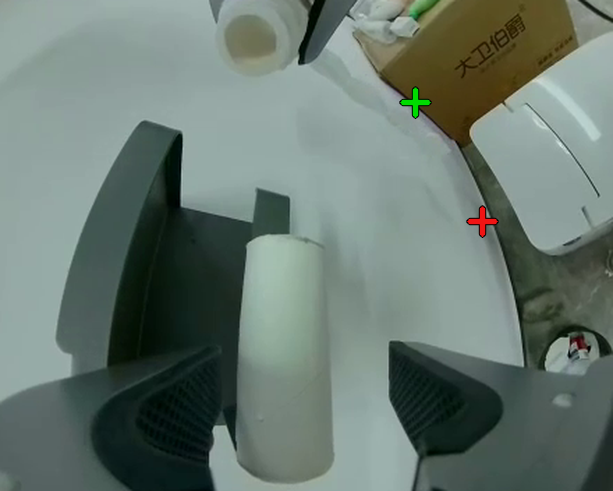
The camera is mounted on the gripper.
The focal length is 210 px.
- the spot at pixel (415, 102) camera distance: 73.7 cm.
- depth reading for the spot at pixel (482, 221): 64.9 cm.
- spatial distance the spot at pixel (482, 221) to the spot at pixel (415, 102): 56.8 cm.
